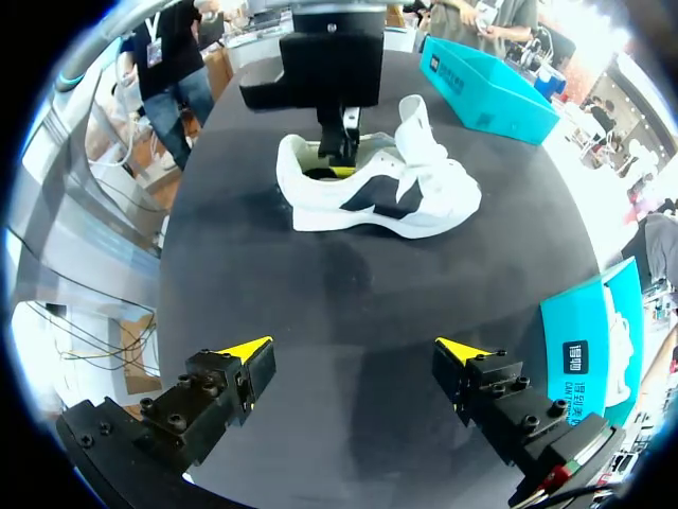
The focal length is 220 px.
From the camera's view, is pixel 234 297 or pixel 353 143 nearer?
pixel 353 143

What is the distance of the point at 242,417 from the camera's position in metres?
0.063

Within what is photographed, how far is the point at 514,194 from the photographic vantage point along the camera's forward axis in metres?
0.354

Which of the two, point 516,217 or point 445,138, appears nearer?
point 516,217

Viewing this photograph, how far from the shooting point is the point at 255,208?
0.319 m

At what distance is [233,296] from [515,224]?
0.482 meters

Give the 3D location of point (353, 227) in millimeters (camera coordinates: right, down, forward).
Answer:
(-1, -47, 313)

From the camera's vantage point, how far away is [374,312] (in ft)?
0.905

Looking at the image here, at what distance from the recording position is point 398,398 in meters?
0.241

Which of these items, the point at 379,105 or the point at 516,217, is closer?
the point at 516,217

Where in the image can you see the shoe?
(381,191)

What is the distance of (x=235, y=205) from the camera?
32.1cm

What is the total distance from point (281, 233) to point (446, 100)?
0.545 m

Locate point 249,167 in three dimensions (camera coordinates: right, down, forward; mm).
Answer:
(-190, -170, 347)

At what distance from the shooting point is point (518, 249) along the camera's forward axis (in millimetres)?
314

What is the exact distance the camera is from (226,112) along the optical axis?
0.415 metres

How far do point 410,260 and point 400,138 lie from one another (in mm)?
162

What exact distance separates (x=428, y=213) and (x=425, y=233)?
0.125 ft
